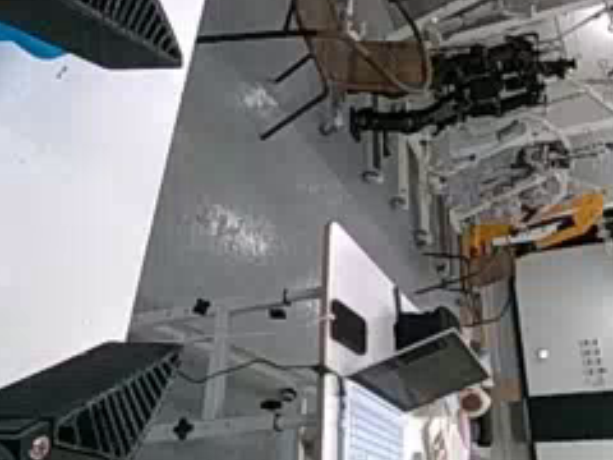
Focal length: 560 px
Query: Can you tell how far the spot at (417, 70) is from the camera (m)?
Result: 2.16 m.
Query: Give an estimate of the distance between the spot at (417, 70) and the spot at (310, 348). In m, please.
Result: 1.30 m.
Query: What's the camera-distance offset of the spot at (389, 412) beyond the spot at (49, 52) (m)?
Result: 0.85 m.
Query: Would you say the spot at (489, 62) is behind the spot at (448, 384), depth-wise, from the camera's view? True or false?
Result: True.
